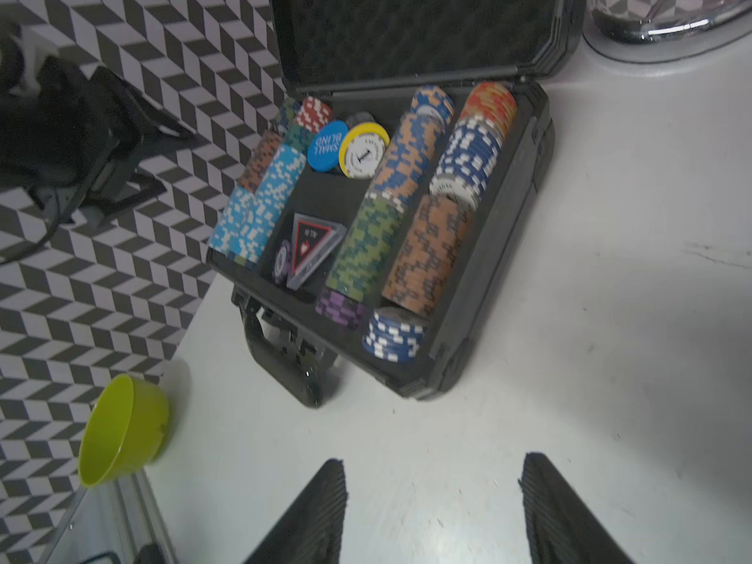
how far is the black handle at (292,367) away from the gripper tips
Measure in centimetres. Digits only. 22.8
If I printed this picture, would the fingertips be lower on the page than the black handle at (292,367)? Yes
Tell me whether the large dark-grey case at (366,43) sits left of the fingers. Yes
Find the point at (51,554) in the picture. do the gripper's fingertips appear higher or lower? Higher
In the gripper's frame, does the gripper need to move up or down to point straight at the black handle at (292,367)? down
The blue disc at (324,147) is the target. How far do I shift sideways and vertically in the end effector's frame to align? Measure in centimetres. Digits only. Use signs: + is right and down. -8.2, -5.8
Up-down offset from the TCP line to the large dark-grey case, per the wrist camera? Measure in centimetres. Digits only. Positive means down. -14.3
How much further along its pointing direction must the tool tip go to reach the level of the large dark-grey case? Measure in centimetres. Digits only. 30.8
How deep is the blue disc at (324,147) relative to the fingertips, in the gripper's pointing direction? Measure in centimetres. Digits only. 28.4
